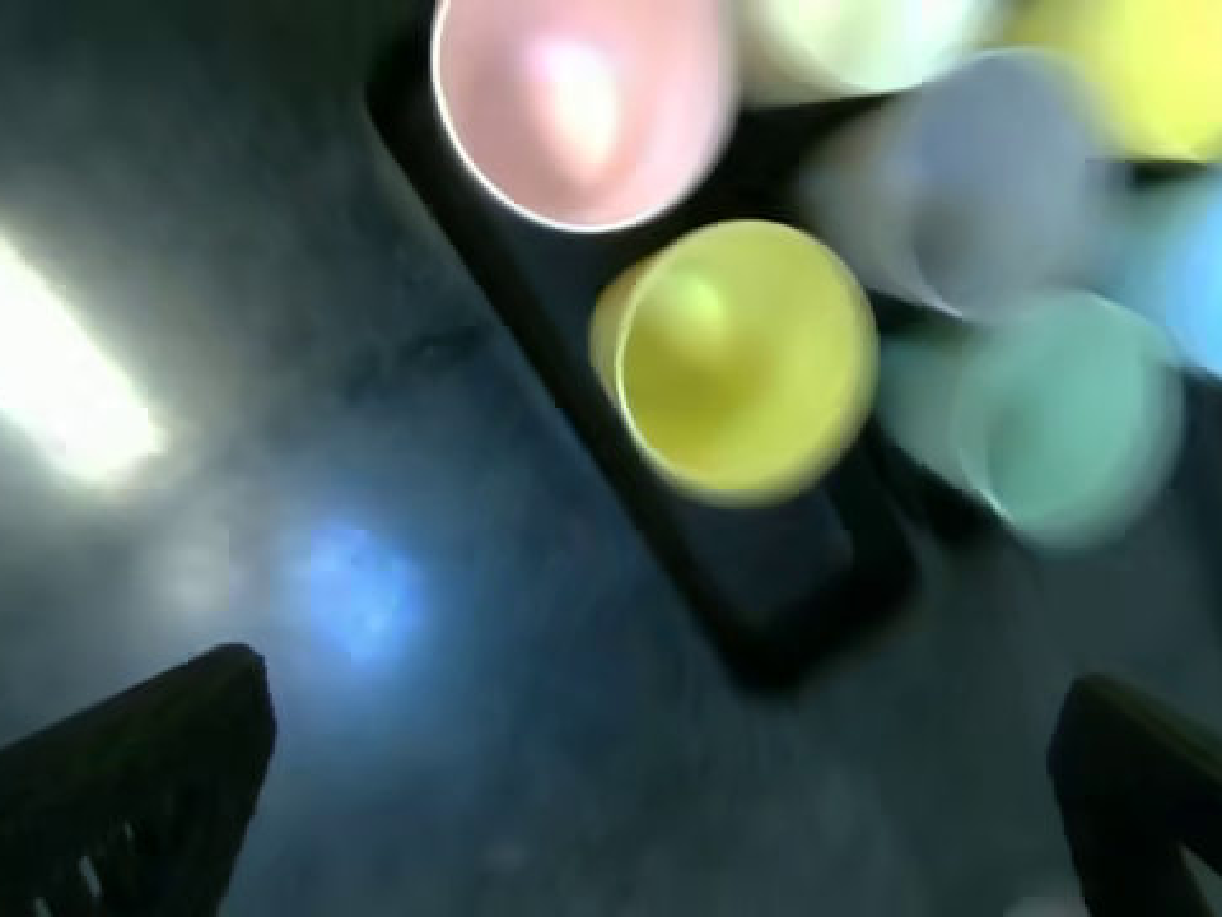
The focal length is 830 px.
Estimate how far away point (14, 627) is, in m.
0.27
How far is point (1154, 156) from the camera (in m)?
0.26
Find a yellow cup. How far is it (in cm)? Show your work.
Location: (734, 342)
Opposite edges: (630, 427), (865, 294)
Size in pixels = sqrt((865 - 630)^2 + (427 - 294)^2) = 270 px
Physical size ≈ 8.1 cm
Depth = focal length * physical size / size in pixels = 830 * 8.1 / 270 = 24.9 cm
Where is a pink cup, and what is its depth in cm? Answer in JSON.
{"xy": [581, 85], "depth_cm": 23.8}
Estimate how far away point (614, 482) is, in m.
0.32
